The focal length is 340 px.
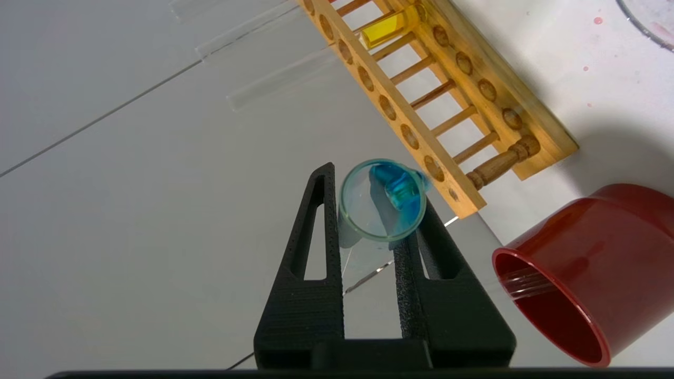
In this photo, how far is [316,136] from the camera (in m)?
0.47

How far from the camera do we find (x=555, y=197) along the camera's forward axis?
28.3cm

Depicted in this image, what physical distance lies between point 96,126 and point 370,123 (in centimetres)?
40.5

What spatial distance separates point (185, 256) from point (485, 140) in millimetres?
391

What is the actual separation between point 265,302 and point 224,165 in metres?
0.20

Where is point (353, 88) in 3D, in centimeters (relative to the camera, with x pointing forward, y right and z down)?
(48.6, 2.8, -14.0)

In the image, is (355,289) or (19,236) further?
(19,236)

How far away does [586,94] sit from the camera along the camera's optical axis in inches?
7.99

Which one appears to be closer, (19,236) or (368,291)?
(368,291)

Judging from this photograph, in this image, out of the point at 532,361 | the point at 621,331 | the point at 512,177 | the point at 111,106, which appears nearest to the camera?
the point at 621,331

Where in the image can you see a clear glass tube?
(381, 202)

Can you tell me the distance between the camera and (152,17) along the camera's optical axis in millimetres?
535

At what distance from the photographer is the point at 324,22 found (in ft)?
0.94

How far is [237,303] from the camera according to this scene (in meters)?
0.43

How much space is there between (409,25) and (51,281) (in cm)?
54.5

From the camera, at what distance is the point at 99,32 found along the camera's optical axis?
0.53m

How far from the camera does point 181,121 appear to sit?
0.50 meters

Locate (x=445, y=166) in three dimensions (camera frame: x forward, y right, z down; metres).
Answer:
(0.231, 0.076, -0.014)
